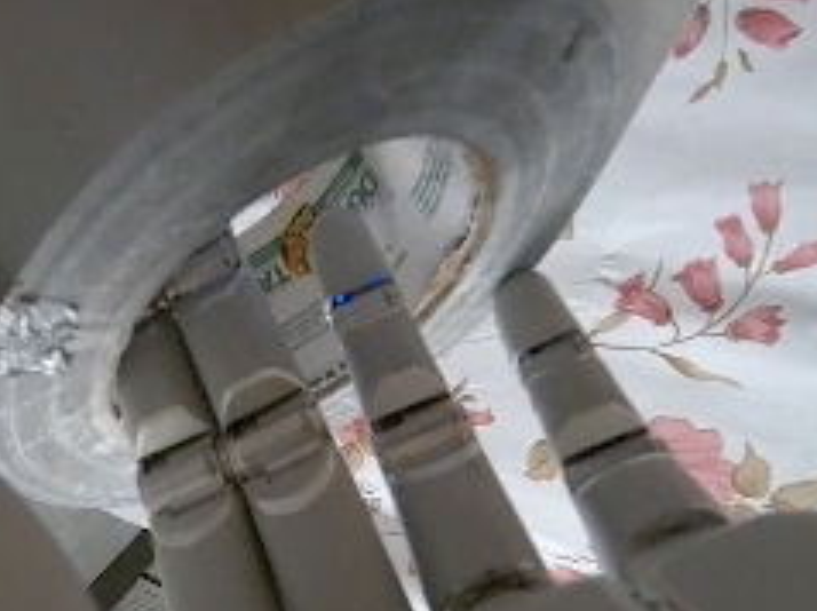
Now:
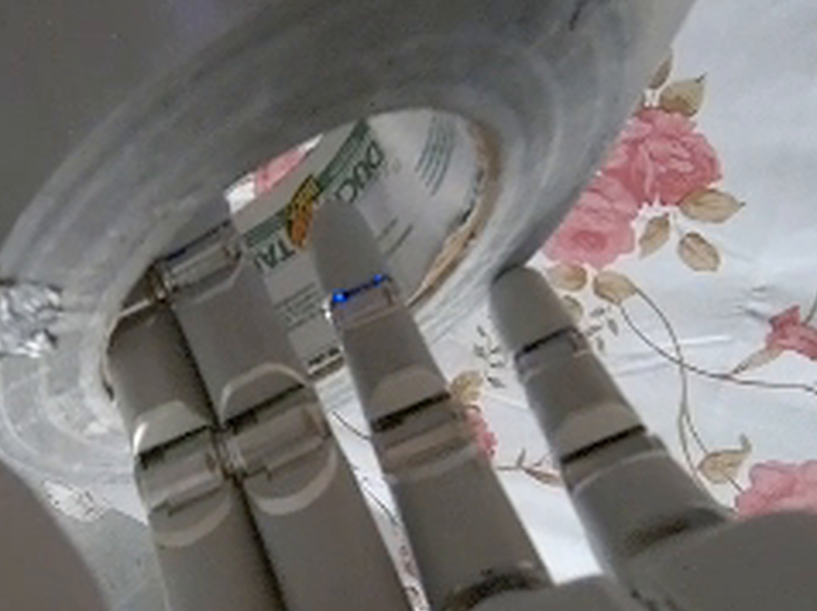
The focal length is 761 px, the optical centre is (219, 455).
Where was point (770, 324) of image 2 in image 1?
[619, 290]
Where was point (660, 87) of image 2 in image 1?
hidden
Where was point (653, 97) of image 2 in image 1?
hidden
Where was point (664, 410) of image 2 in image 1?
hidden
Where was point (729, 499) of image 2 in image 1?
hidden
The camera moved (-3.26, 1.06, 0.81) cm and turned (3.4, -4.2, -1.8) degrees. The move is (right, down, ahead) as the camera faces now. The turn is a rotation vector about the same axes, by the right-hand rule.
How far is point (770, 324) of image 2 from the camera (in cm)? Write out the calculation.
In image 1: (619, 290)
Lens distortion: small, but non-square pixels can throw off triangulation
Estimated depth ≈ 37.1 cm
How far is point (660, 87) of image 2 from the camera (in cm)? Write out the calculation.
In image 1: hidden, so can't triangulate
Estimated depth ≈ 36.8 cm
